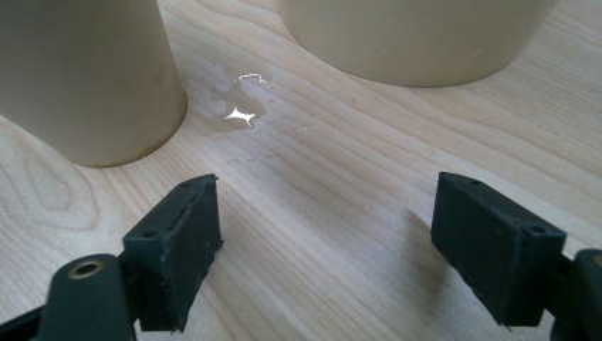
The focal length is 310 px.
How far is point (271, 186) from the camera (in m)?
0.113
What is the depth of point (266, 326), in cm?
9.0
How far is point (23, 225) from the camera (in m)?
0.105
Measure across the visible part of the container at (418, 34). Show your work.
Real size ≈ 10.3 cm
Edge pixels: (300, 44), (527, 44)
Size in the image = 527 − 300 = 227 px
